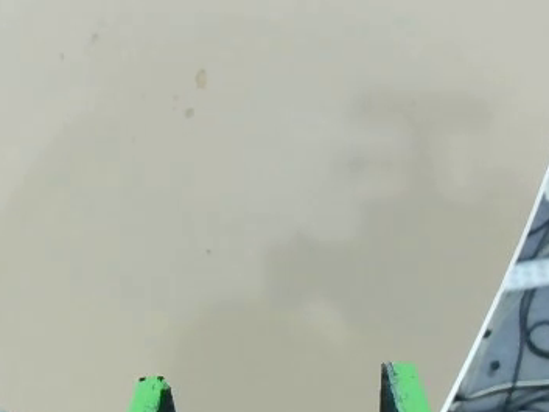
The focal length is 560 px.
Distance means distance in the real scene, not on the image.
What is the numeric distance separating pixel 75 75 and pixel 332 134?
0.17m

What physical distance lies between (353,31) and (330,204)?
108 mm

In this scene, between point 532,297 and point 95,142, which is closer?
point 95,142

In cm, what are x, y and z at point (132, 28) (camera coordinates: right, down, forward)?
(-9.0, -11.6, 34.6)

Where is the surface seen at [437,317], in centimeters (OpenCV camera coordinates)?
(10.7, 7.1, 35.2)

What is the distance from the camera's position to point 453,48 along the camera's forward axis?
329 millimetres

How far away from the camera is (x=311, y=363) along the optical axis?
1.196ft

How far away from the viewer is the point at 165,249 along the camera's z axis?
36.3cm

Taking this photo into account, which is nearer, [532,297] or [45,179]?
[45,179]

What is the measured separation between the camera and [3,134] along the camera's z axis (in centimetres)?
36.3

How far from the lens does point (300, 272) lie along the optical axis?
35.7 cm

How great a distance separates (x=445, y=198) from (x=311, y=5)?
14.5cm

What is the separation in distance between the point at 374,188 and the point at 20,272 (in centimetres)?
25.2

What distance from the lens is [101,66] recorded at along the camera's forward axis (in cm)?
35.1

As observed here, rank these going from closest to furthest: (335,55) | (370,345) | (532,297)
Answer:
(335,55) < (370,345) < (532,297)

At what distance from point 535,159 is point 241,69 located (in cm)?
19.3

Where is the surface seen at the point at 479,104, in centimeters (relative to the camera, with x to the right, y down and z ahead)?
(12.6, -6.5, 33.1)

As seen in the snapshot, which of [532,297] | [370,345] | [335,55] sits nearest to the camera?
[335,55]

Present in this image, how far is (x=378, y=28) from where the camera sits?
0.33m

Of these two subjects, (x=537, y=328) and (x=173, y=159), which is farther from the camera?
(x=537, y=328)

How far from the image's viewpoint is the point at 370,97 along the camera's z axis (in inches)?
13.29

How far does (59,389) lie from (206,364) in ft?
0.39

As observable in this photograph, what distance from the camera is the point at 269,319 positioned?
0.36 metres
